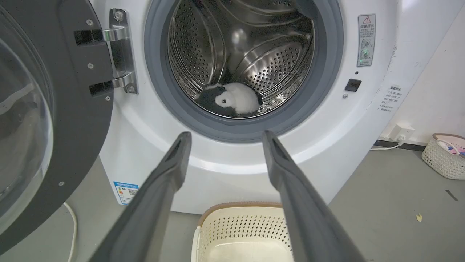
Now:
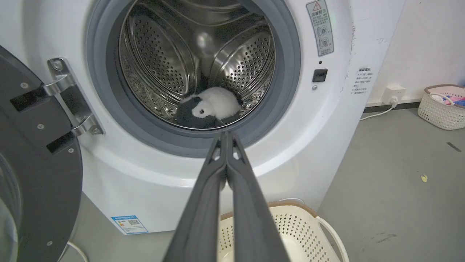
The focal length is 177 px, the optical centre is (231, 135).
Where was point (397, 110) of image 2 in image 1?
[402, 150]
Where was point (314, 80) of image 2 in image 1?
[346, 89]
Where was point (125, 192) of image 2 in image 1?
[137, 158]
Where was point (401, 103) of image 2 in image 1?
[408, 143]
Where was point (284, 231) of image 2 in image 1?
[276, 236]
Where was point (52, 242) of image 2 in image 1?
[63, 183]
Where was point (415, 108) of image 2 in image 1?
[419, 152]
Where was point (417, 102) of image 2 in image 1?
[423, 146]
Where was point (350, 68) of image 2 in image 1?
[383, 84]
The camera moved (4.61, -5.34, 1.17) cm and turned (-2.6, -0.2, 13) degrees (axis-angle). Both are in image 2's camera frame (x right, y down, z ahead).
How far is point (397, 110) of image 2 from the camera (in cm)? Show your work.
Same point in image 1: (402, 150)
Lens distortion: too large to triangulate
Estimated depth ≈ 106.9 cm
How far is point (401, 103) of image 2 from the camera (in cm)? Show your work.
Same point in image 1: (408, 143)
Lens distortion: too large to triangulate
Estimated depth ≈ 103.4 cm
